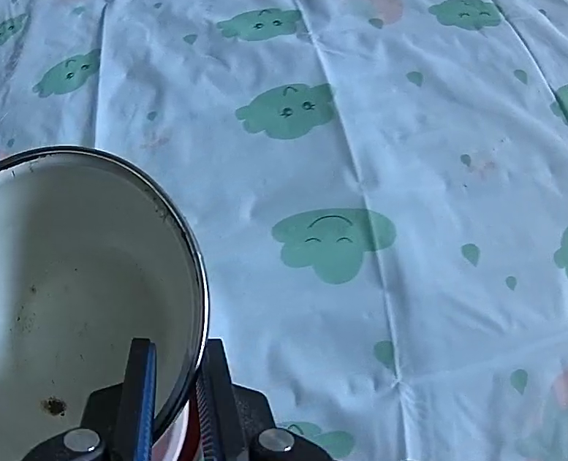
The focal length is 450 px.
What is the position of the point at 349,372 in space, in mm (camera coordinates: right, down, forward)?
(36, 73, 227)

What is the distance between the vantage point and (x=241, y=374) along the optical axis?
0.752ft

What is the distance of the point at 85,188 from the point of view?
139mm

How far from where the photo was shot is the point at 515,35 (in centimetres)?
31.7

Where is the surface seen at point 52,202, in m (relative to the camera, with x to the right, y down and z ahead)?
(-0.080, -0.010, 0.142)

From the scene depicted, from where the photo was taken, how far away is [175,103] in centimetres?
30.4

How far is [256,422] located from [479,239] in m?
0.208

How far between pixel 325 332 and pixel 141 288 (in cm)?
11.8

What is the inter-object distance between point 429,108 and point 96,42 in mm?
278

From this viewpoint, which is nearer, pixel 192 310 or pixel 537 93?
pixel 192 310

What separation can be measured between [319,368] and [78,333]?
12.7cm

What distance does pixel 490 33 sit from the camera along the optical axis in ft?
1.044

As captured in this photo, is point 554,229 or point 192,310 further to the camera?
point 554,229

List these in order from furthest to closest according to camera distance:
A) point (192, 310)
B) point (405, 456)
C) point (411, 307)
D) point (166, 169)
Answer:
1. point (166, 169)
2. point (411, 307)
3. point (405, 456)
4. point (192, 310)

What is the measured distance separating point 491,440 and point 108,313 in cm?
20.6

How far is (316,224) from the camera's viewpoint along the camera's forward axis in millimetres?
261

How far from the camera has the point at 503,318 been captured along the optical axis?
0.233m

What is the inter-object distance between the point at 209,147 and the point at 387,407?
0.627ft

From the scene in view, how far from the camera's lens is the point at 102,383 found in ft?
0.476

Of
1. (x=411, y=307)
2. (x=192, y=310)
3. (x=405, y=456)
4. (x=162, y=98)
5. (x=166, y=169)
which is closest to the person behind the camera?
(x=192, y=310)

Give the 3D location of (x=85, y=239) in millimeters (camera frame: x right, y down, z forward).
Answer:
(-71, 3, 152)

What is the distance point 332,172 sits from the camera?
274 mm

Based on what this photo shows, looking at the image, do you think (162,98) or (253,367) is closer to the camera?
(253,367)
